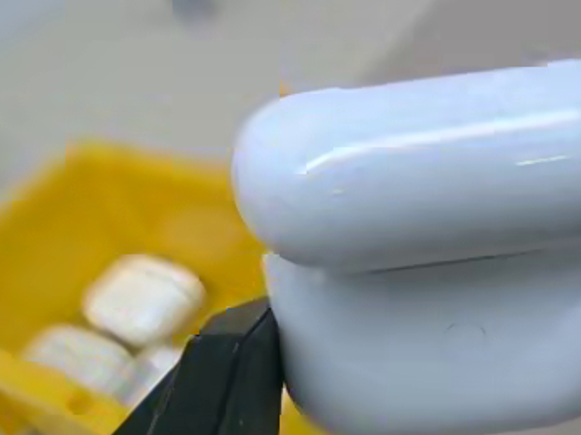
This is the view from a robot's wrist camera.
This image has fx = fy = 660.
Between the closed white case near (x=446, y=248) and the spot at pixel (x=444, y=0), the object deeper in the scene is the spot at pixel (x=444, y=0).
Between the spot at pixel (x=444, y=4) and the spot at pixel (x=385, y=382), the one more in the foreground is the spot at pixel (x=385, y=382).
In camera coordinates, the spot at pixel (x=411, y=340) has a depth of 86mm.
